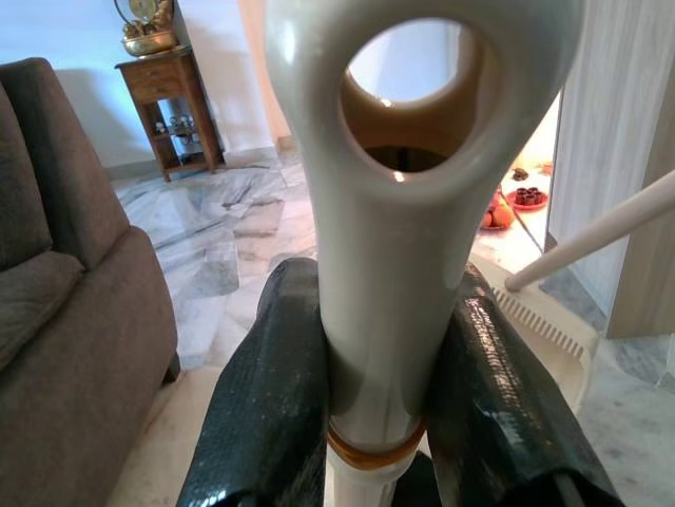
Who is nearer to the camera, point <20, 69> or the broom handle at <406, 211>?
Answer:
the broom handle at <406, 211>
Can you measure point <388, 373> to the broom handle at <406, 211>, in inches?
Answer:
1.1 inches
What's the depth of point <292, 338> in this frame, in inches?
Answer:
2.6 inches
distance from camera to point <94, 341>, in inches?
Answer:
31.7 inches
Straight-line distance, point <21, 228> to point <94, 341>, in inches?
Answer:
9.4 inches
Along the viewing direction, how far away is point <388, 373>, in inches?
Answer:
2.7 inches
